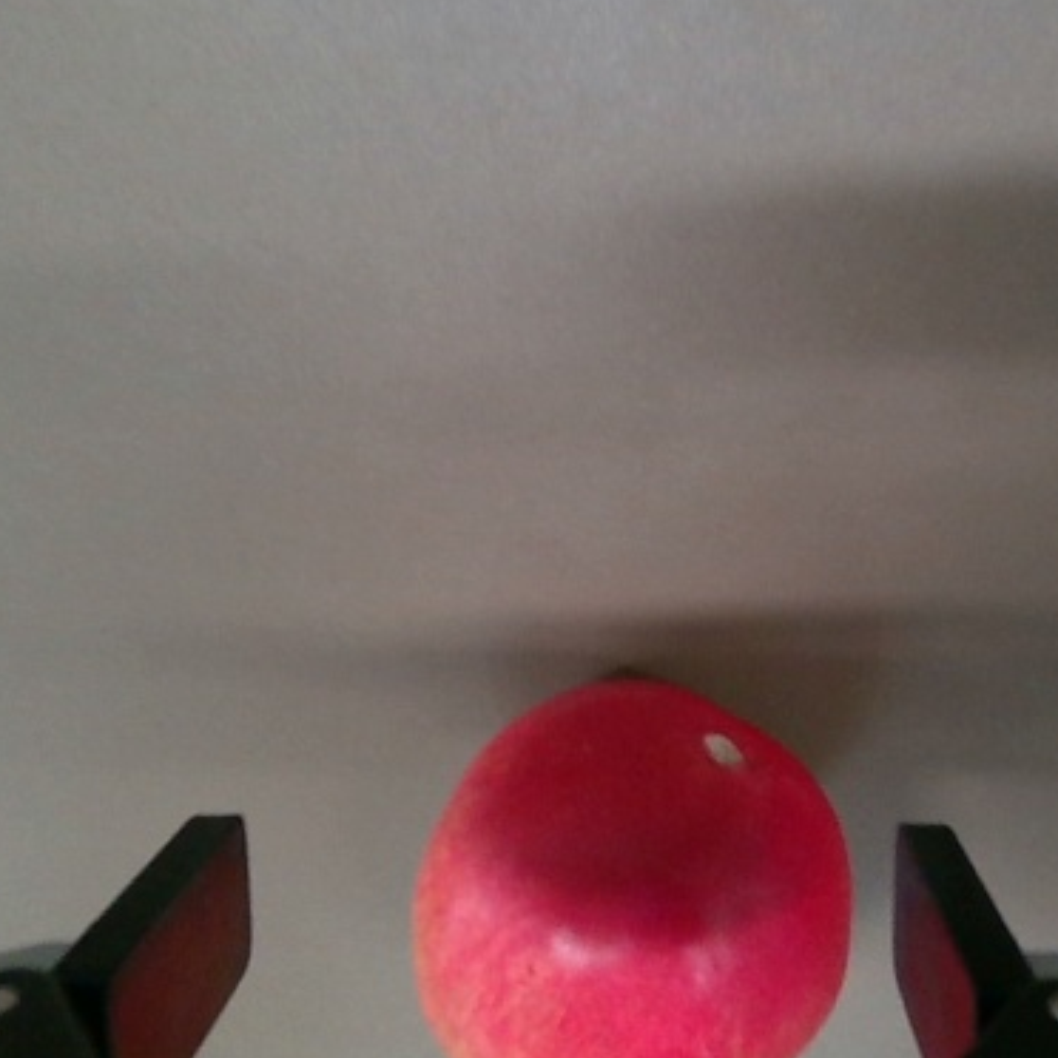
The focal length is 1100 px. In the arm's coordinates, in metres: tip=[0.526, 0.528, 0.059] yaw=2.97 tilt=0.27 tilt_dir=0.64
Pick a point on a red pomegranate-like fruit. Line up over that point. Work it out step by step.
Red pomegranate-like fruit: at (632, 928)
Spot straight below the gripper: (603, 784)
Gap right in the picture ≈ 0.008 m
Gap up in the picture ≈ -0.015 m
Picture right, in the arm's axes = (cos(yaw), sin(yaw)) = (cos(2.97), sin(2.97)) = (-0.985, 0.171)
Picture up, in the arm's axes = (-sin(yaw), cos(yaw)) = (-0.171, -0.985)
Move = gap right · picture right + gap up · picture up = 0.008 · (-0.985, 0.171) + (-0.015) · (-0.171, -0.985) = (-0.005, 0.016) m
New position = tip + move = (0.526, 0.528) + (-0.005, 0.016) = (0.521, 0.544) m
Distance to move = √((-0.005)² + 0.016²) = 0.017 m
Lined up to begin with (within 0.02 m)? 0.017 < 0.02, so yes
